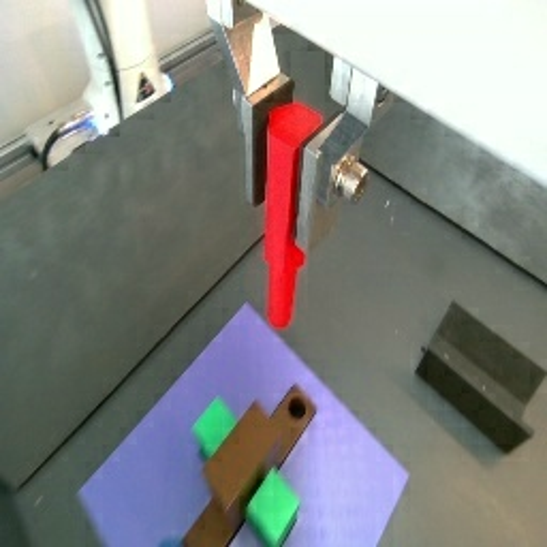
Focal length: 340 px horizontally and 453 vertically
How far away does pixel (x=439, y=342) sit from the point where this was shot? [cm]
Around 44.9 centimeters.
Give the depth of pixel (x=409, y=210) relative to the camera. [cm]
Around 58.1 centimeters.
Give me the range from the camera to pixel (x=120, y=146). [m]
Around 0.423 meters.
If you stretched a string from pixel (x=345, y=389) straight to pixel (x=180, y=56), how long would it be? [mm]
Around 800 millimeters.
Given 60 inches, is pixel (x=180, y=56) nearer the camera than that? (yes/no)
Yes.
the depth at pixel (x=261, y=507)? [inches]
Around 10.4 inches.
